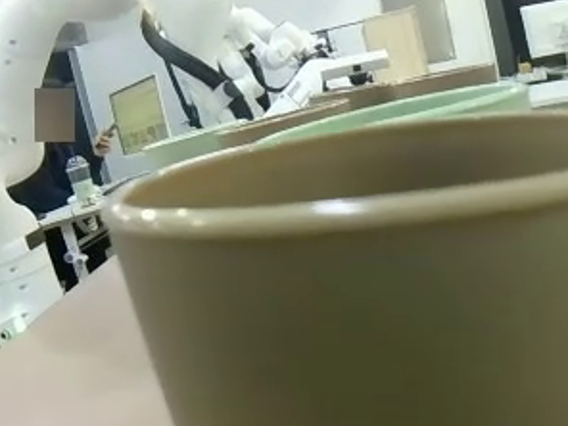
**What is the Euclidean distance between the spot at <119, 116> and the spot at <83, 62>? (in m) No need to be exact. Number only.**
2.32

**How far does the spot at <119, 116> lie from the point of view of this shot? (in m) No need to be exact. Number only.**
3.62

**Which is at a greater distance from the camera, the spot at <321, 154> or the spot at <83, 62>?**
spot at <83, 62>

